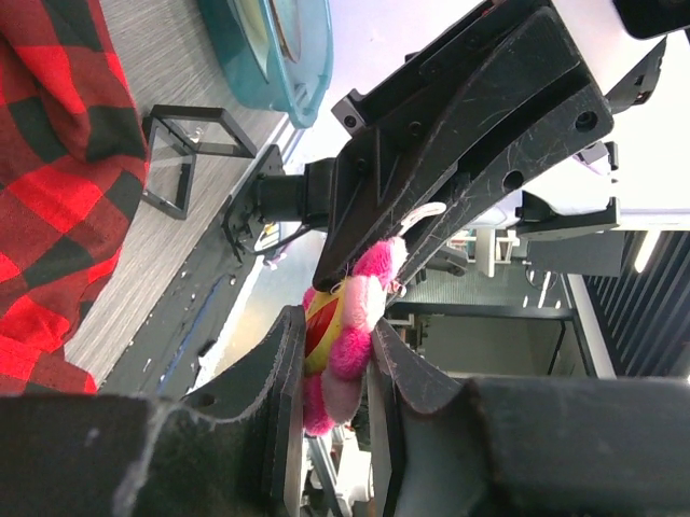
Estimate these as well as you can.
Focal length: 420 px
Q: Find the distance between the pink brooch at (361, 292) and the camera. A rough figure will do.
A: 13 centimetres
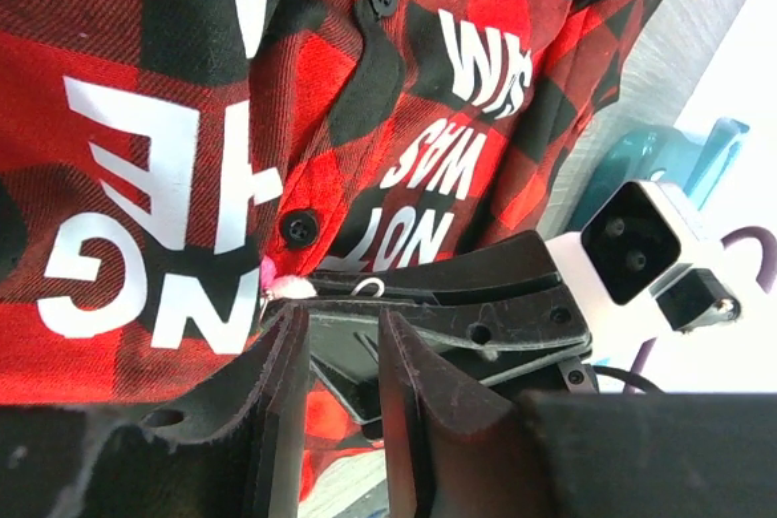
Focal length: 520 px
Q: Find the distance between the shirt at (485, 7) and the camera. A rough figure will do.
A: 22 centimetres
